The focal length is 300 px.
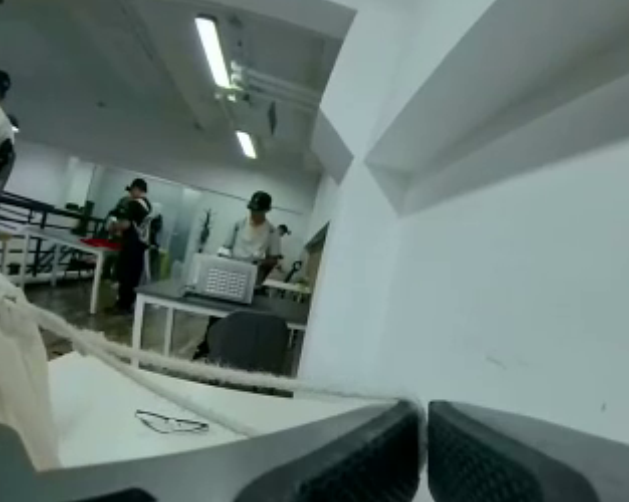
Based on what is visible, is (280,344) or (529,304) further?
(280,344)

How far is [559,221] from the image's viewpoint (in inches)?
11.59

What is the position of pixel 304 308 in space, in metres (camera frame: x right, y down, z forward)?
(-0.099, 0.507, 2.748)

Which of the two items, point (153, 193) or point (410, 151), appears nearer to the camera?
point (410, 151)

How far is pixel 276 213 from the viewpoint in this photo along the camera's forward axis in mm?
6350

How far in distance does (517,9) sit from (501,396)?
0.527 metres

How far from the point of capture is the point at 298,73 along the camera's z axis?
3.742 m

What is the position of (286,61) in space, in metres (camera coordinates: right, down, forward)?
(-0.473, -2.339, 3.562)

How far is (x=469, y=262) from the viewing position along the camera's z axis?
0.500 meters

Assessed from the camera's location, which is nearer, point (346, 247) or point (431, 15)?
point (431, 15)

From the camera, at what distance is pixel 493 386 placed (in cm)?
35.6

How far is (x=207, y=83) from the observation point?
4.934 m

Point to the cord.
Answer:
[179, 366]

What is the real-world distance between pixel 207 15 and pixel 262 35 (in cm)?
82.2

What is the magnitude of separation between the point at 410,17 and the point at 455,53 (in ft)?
2.684

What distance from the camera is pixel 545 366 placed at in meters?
0.270

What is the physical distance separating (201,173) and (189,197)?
21.01 inches

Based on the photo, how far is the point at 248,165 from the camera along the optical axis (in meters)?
6.361
